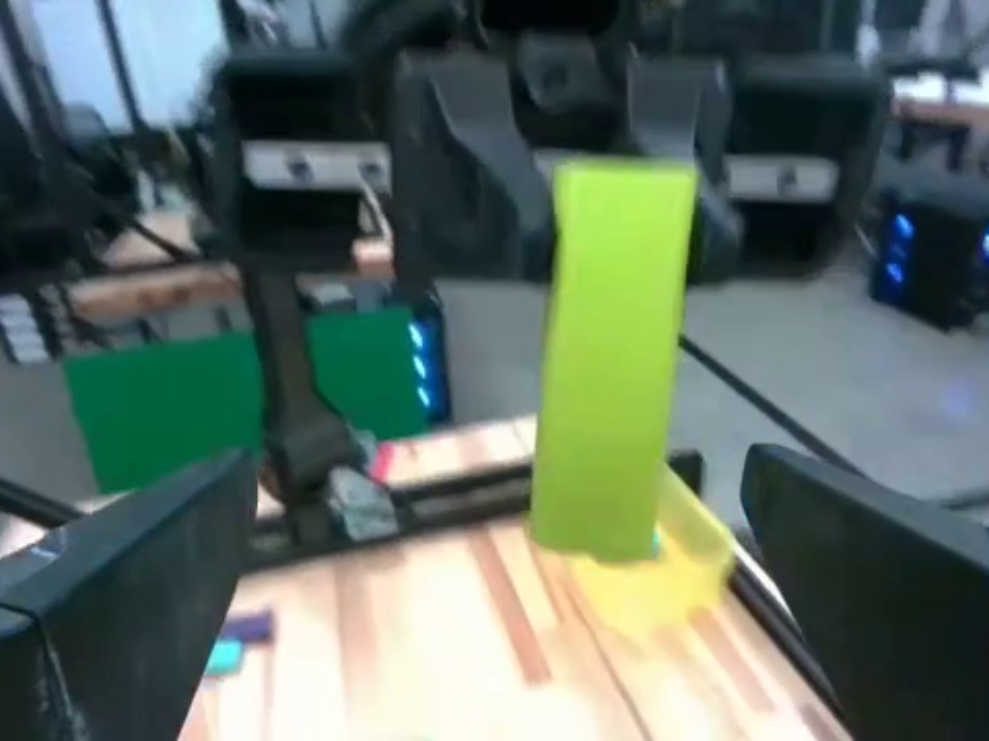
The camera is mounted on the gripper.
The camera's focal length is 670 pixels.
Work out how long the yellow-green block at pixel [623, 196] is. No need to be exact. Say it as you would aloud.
Seven centimetres
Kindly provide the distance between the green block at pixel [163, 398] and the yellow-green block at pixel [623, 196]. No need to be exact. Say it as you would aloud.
One hundred sixty-four centimetres
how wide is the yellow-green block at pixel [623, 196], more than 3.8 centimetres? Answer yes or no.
No
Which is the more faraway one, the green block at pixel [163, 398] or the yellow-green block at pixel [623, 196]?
The green block
